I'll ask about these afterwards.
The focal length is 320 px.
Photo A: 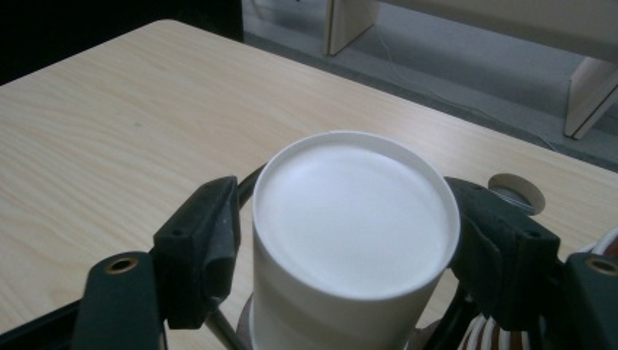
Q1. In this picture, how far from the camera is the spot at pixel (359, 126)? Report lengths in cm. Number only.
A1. 34.9

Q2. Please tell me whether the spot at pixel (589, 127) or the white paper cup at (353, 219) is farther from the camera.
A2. spot at pixel (589, 127)

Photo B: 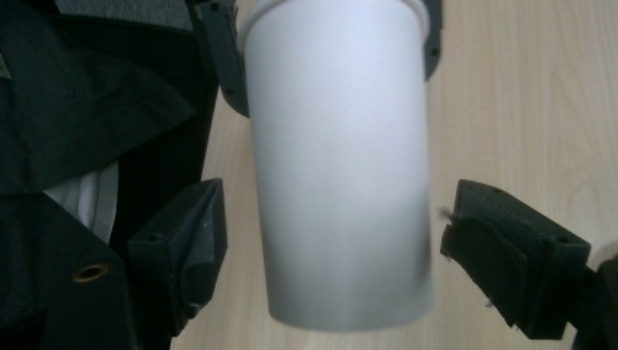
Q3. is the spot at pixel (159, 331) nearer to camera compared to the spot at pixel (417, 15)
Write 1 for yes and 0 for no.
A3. 1

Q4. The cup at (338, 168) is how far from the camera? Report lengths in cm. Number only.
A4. 9.0

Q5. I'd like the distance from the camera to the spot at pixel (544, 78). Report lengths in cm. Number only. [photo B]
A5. 24.3

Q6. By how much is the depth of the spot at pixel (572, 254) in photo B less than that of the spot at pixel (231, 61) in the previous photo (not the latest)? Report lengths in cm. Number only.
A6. 36.5

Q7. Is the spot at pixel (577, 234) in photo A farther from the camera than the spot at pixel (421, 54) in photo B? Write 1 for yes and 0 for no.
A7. 1

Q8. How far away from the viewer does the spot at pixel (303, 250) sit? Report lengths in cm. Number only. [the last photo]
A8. 9.2

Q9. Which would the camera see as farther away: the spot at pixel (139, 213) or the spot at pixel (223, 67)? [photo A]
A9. spot at pixel (223, 67)

